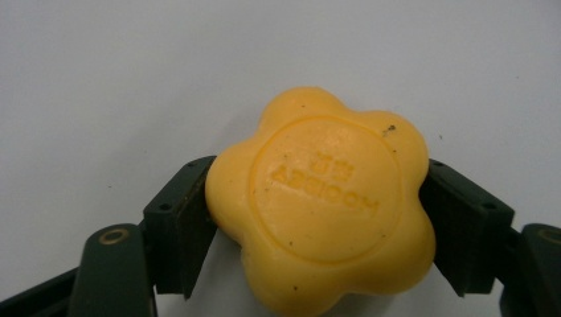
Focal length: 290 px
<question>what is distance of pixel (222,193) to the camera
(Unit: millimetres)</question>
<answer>About 71 mm.</answer>
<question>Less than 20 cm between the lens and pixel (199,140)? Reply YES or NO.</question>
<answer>YES.</answer>
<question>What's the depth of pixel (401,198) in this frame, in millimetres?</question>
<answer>About 68 mm.</answer>
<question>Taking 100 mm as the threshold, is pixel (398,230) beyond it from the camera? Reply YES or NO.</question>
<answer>NO.</answer>
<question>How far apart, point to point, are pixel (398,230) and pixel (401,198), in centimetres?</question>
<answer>About 0.8 cm.</answer>
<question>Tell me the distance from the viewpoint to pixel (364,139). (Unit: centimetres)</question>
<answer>About 7.0 cm.</answer>
